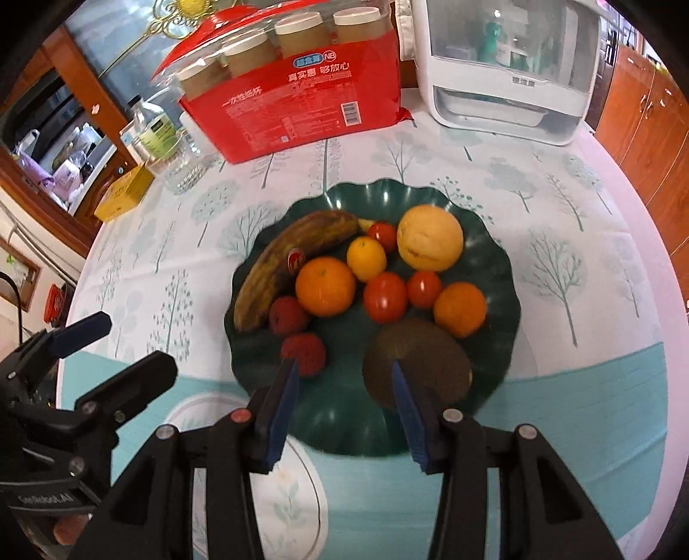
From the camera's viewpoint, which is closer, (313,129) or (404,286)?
(404,286)

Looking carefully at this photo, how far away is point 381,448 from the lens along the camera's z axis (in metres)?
0.154

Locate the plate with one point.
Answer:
[495,241]

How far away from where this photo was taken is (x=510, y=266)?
0.179 metres

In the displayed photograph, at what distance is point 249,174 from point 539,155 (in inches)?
16.58

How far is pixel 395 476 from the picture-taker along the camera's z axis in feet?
0.531

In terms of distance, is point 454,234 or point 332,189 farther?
point 332,189

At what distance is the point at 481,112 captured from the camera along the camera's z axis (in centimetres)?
26.3

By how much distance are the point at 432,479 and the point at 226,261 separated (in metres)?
0.292

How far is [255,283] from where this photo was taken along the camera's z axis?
0.204 m

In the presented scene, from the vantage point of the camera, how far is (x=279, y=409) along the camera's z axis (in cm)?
8.4

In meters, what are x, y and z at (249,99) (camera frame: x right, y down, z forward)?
(-0.120, -0.244, 0.244)

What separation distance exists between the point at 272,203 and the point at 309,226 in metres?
0.109

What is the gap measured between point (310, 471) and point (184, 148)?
48.0cm

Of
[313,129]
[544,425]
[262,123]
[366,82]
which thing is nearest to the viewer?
[544,425]

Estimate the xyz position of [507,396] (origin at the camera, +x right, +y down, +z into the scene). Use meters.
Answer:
(0.127, 0.078, 0.167)

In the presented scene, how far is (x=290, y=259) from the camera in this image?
21.2cm

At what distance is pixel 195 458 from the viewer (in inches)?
2.41
